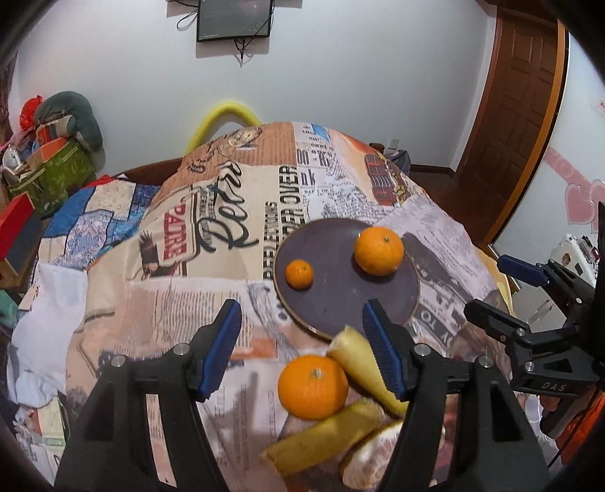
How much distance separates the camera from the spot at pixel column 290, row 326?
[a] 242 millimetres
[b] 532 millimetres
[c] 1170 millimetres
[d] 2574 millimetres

a

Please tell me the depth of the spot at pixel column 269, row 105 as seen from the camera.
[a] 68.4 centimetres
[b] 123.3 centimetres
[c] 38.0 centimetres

b

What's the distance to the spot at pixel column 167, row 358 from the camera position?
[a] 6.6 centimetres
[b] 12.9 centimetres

a

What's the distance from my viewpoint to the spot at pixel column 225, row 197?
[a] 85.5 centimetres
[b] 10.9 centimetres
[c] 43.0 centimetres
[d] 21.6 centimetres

c

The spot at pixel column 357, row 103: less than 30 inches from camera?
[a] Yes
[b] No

b

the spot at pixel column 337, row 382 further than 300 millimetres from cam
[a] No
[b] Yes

a

